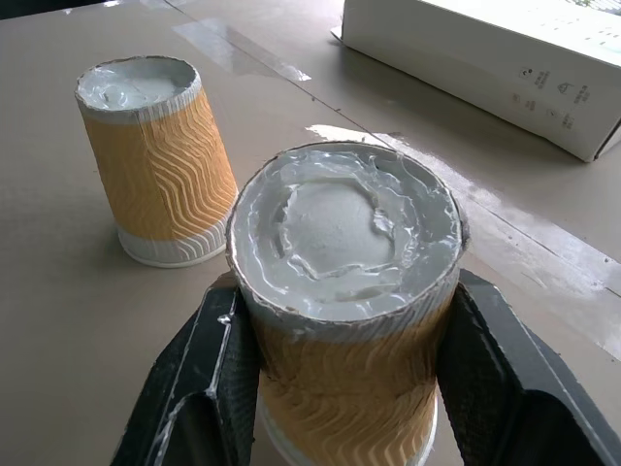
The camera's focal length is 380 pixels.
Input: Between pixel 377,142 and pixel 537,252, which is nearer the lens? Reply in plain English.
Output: In this photo, of pixel 537,252 and pixel 377,142, the one closer to the camera is pixel 537,252.
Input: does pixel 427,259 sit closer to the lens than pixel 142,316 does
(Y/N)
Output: Y
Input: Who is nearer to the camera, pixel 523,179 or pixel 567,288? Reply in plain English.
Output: Comparing how far pixel 523,179 and pixel 567,288 are from the camera, the nearer is pixel 567,288.
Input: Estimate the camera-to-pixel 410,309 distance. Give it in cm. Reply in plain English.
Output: Pixel 410,309 appears at a camera distance of 6.8 centimetres.
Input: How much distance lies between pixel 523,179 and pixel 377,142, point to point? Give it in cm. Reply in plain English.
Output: Taking depth into account, pixel 523,179 and pixel 377,142 are 9.9 centimetres apart.
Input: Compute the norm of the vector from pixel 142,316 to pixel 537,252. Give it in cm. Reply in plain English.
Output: The estimated distance from pixel 537,252 to pixel 142,316 is 20.5 centimetres.
